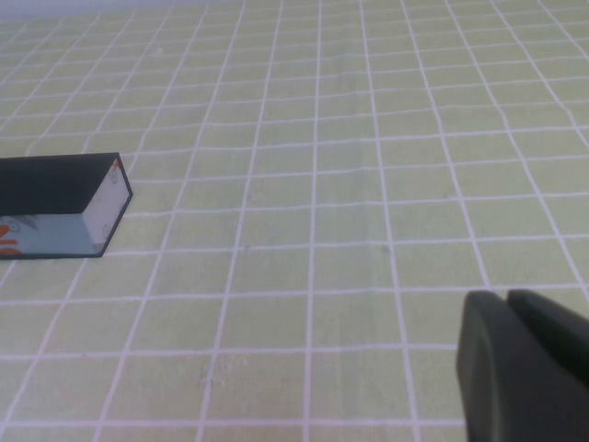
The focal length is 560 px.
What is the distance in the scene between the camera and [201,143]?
18.35 inches

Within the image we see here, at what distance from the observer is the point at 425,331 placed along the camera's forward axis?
0.301 m

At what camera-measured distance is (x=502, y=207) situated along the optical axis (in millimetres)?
373

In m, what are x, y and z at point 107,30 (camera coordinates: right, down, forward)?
(-0.233, -0.254, 0.709)

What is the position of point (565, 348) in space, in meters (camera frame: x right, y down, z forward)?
(0.046, 0.019, 0.094)

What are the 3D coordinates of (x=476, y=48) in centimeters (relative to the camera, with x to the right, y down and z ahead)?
(18.6, -18.7, 57.0)

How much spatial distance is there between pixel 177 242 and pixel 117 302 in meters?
0.058

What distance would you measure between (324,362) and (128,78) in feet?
1.365

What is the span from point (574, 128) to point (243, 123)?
0.267 metres

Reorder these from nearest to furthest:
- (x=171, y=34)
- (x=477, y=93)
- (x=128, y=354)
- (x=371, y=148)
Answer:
(x=128, y=354) < (x=371, y=148) < (x=477, y=93) < (x=171, y=34)

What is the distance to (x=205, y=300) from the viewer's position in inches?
13.00

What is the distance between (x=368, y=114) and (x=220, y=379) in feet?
0.924

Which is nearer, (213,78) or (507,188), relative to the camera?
(507,188)

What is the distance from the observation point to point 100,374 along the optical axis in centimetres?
29.6

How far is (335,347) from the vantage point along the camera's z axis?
0.298 m

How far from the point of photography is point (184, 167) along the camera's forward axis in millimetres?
439

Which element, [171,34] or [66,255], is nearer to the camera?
[66,255]

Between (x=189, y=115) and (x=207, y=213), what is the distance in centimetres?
15.1

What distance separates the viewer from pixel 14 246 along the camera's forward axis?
363 mm

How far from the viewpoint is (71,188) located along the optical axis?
36.2 centimetres

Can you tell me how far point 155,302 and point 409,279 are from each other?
0.151 metres

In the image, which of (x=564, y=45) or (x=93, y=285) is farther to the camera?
(x=564, y=45)

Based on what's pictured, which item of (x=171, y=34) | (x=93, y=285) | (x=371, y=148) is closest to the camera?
(x=93, y=285)
